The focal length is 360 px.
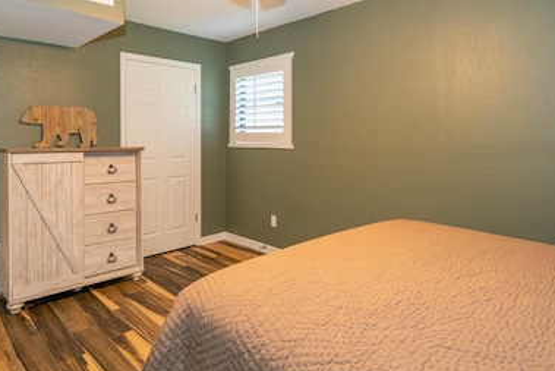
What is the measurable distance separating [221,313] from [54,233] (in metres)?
2.12

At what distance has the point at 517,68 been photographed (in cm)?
229

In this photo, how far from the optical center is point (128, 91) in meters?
3.38

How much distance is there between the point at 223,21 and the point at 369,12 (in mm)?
1369

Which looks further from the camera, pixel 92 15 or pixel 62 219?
pixel 62 219

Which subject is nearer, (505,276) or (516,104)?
(505,276)

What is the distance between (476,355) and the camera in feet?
2.82

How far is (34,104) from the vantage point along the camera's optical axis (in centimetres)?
284

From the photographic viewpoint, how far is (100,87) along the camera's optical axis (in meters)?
3.19

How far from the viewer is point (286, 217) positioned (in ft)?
12.2

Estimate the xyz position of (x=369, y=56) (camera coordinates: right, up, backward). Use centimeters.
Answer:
(75, 107, -293)

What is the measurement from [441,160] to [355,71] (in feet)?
3.32

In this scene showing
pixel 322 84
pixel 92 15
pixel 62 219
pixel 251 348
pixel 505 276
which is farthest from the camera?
pixel 322 84

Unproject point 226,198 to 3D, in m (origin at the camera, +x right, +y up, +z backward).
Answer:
(-0.62, -0.13, -4.35)

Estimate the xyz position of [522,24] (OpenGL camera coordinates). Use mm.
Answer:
(1509, 1010, -2240)

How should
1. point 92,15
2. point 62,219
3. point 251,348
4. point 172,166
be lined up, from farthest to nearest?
point 172,166 → point 62,219 → point 92,15 → point 251,348

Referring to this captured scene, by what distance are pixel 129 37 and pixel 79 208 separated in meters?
1.71

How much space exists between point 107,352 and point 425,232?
1.86 meters

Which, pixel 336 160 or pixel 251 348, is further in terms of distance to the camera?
pixel 336 160

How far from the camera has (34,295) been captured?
2572 mm

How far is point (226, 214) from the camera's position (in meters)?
4.38

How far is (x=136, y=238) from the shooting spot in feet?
10.2

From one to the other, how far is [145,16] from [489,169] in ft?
10.1
